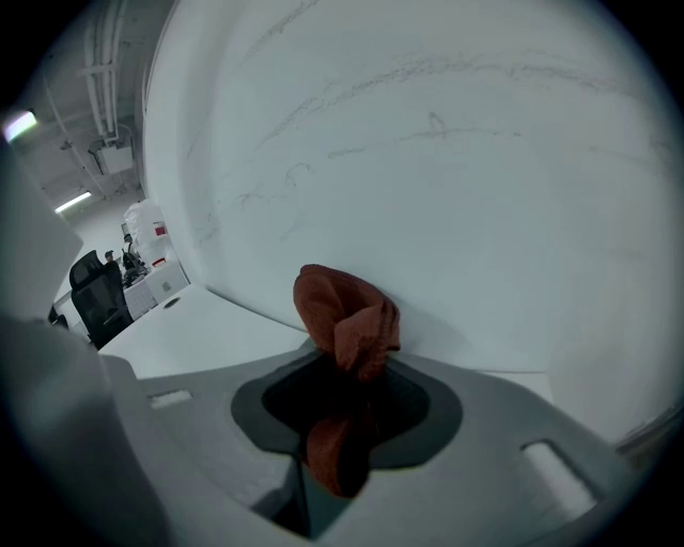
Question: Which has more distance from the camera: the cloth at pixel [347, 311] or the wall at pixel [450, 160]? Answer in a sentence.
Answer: Seen from the camera, of the wall at pixel [450, 160] and the cloth at pixel [347, 311] the further one is the cloth.

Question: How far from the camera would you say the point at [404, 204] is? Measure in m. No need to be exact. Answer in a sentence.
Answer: The point at [404, 204] has a depth from the camera of 0.08 meters.

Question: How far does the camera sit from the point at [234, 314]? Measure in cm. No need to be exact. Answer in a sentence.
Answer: In this image, the depth of the point at [234, 314] is roughly 27 centimeters.

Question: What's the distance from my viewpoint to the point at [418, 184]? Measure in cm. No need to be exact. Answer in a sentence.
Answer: The point at [418, 184] appears at a camera distance of 8 centimeters.

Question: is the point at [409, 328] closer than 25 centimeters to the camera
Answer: yes

